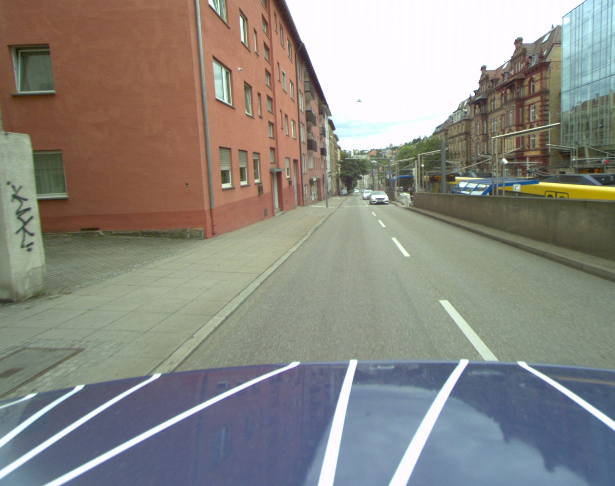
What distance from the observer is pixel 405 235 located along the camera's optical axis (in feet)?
37.7

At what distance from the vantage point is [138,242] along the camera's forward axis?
1019 centimetres

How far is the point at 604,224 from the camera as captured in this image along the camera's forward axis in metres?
5.08

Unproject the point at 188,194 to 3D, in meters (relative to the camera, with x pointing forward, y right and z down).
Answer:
(9.79, -3.31, -1.41)

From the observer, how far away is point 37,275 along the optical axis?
199 inches

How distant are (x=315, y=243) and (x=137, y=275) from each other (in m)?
5.22

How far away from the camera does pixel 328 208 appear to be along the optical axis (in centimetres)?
2688

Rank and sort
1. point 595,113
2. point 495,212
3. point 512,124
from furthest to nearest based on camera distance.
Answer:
1. point 512,124
2. point 595,113
3. point 495,212

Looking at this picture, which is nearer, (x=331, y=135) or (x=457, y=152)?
(x=331, y=135)

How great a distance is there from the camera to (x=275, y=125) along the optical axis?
18.7 m

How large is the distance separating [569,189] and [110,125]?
14.7m

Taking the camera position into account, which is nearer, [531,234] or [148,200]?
[531,234]

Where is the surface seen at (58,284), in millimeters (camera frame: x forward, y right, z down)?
(6530, -4220, 654)

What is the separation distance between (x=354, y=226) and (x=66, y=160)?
991cm

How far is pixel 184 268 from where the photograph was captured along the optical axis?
736cm

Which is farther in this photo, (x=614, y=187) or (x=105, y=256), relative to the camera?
(x=614, y=187)

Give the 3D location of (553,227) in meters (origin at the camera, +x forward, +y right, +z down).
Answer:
(6.61, 5.48, -0.31)

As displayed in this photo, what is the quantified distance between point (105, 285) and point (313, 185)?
33.9 metres

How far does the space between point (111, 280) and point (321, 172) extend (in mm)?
38021

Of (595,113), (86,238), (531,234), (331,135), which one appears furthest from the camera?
(331,135)

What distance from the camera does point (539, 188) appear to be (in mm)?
12124

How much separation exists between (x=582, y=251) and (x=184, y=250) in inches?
361

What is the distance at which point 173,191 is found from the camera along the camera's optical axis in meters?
9.84
